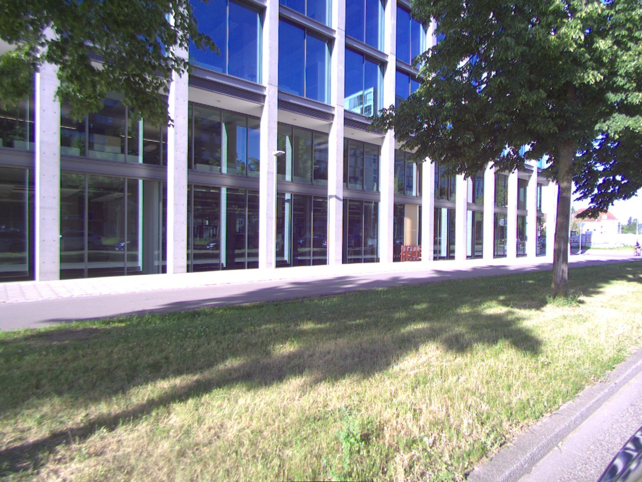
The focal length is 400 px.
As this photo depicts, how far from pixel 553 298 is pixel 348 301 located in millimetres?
4387

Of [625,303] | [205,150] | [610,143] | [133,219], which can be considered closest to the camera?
[625,303]

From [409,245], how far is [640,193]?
1150 cm

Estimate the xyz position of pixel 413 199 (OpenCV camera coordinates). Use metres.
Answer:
(5.85, -2.57, 25.15)

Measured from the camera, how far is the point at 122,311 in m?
7.77

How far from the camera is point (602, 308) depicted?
26.6 ft

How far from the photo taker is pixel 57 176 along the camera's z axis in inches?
458

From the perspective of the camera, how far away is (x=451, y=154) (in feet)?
30.9

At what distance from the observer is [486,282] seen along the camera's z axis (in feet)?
41.0

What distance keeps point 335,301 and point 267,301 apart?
1.51 meters

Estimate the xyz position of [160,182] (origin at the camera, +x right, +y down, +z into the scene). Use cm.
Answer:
(-617, -215, 1539)

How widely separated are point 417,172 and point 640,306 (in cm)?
1866

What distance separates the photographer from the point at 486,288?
36.2 ft

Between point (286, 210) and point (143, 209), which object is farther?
point (286, 210)

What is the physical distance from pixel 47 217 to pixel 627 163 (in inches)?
772

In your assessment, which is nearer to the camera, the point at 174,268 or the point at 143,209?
the point at 174,268

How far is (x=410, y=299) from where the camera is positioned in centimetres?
897

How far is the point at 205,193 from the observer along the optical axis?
86.9 feet

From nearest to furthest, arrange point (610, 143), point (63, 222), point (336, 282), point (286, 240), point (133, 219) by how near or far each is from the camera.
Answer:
point (336, 282) → point (63, 222) → point (133, 219) → point (610, 143) → point (286, 240)

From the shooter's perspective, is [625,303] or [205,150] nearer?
[625,303]

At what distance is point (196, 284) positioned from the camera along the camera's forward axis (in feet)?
37.1

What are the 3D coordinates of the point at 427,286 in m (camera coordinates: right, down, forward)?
(3.15, 1.29, 11.76)

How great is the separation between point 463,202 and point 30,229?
22.7 metres
